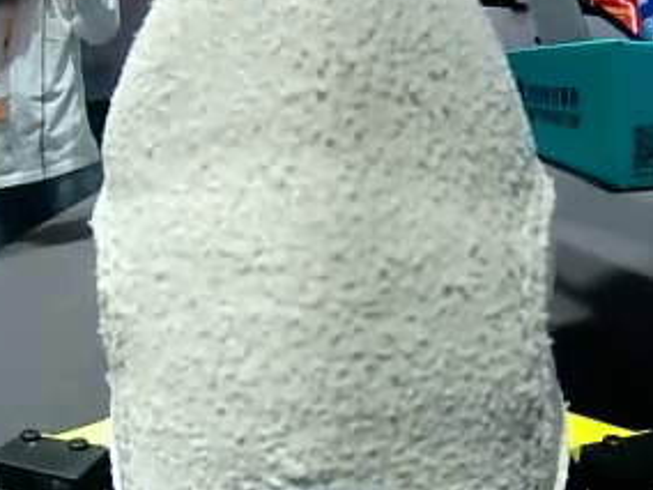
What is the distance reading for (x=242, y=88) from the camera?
5.9cm

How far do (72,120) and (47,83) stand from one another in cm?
12.2

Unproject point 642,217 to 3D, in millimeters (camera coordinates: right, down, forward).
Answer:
(245, -20, 322)

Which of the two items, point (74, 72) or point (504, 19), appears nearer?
point (74, 72)

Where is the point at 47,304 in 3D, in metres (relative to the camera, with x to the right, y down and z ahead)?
(-0.185, 0.040, 0.284)

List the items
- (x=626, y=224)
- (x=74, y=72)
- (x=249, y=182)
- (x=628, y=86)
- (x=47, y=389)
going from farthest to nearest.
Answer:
1. (x=74, y=72)
2. (x=628, y=86)
3. (x=626, y=224)
4. (x=47, y=389)
5. (x=249, y=182)

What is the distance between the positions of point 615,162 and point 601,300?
24.3 cm

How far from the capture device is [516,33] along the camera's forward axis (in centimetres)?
240.0

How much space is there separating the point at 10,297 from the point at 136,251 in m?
0.320

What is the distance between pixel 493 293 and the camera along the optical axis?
5.7 cm

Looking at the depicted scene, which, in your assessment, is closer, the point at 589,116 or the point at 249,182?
the point at 249,182

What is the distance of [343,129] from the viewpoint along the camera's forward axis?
0.058 m

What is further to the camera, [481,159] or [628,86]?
[628,86]

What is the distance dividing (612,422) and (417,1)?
0.483ft

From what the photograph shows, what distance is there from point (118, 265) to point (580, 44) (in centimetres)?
49.4

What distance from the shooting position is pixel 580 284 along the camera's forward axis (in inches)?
9.36

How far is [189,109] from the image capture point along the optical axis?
0.061 metres

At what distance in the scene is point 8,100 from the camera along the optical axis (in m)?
0.987

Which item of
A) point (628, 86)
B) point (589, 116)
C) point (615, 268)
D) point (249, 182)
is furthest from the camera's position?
point (589, 116)

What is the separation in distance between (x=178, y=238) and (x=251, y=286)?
0.47 inches

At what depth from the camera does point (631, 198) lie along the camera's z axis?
14.51 inches

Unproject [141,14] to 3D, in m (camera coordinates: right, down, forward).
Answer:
(-1.017, -1.240, 2.308)

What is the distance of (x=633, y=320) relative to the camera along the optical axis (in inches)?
7.61
